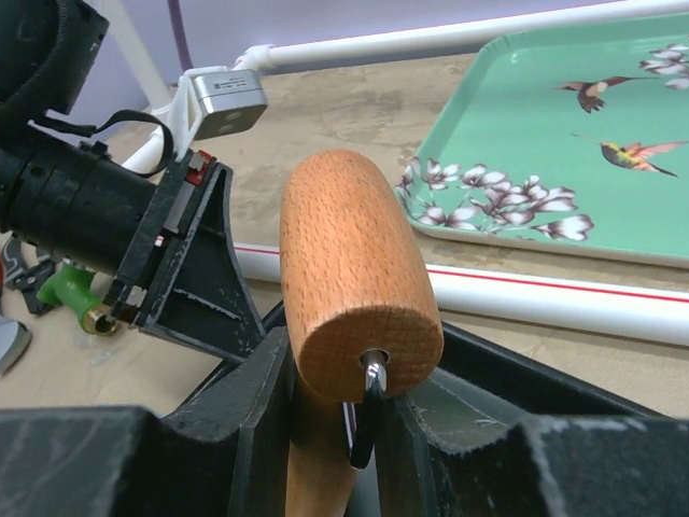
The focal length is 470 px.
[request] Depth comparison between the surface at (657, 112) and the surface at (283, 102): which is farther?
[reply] The surface at (283, 102)
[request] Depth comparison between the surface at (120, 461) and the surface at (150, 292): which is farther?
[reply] The surface at (150, 292)
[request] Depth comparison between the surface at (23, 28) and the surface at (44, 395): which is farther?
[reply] The surface at (44, 395)
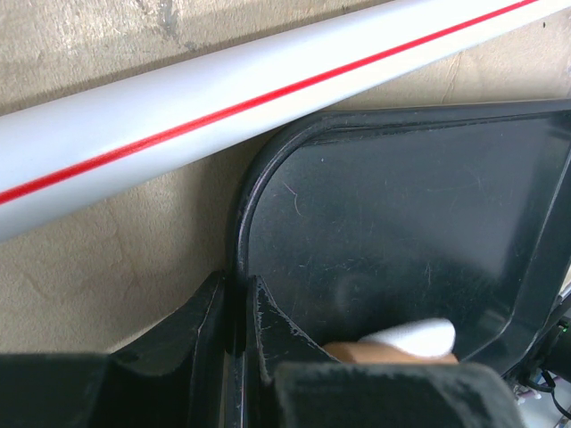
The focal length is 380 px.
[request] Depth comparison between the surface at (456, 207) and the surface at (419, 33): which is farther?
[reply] The surface at (456, 207)
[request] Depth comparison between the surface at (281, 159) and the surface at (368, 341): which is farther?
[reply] The surface at (368, 341)
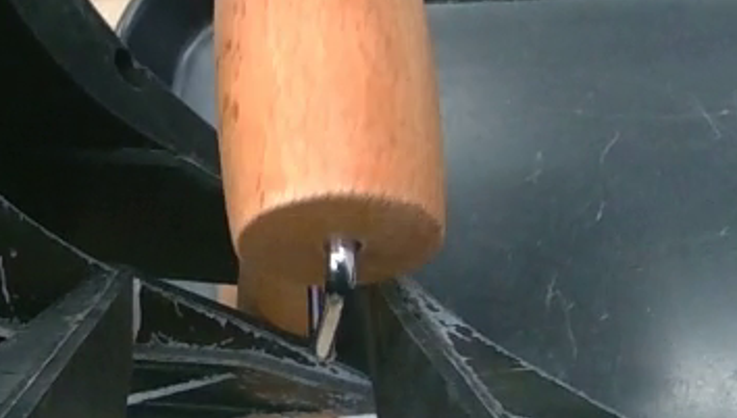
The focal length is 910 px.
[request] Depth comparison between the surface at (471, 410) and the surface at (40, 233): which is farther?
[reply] The surface at (40, 233)
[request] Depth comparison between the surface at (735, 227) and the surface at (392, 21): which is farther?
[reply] The surface at (735, 227)
